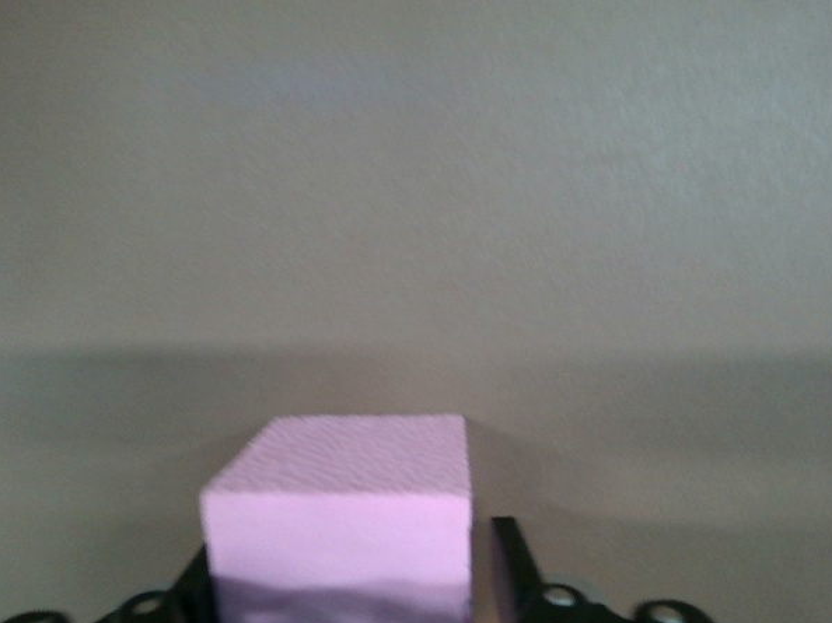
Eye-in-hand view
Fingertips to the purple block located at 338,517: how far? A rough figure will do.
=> 2 inches
